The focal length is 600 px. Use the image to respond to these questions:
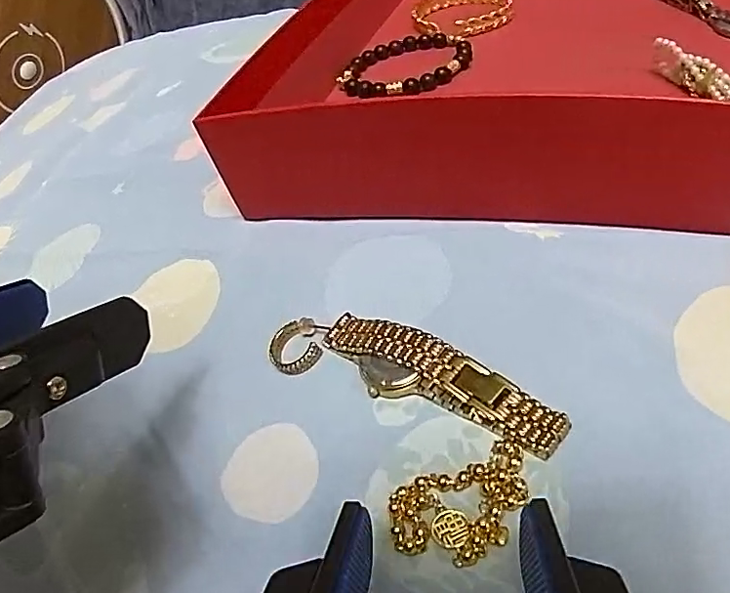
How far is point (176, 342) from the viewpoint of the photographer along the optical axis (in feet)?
0.681

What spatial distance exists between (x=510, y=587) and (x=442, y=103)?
0.132m

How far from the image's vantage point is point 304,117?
0.190 metres

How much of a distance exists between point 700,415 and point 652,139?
3.08 inches

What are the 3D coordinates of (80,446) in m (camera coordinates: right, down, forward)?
(-0.101, 0.049, 0.189)

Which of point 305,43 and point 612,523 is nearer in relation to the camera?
point 612,523

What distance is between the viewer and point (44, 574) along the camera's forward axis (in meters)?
0.157

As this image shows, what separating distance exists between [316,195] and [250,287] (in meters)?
0.041

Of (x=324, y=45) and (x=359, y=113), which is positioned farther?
(x=324, y=45)

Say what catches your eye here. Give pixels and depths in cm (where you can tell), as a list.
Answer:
- gold watch (452, 380): 16.0 cm
- hoop earring (294, 351)
- gold chain necklace (458, 523)
- red tray (540, 165): 17.5 cm

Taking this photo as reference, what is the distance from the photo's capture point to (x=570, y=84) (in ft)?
0.813

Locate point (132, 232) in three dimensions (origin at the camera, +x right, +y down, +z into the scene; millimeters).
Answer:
(-110, -32, 267)

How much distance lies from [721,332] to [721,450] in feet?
0.123

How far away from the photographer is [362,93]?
0.917 ft

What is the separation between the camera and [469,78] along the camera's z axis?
271mm

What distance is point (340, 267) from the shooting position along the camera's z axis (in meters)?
0.207

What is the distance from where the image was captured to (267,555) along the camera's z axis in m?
0.143

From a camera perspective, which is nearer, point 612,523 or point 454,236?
point 612,523
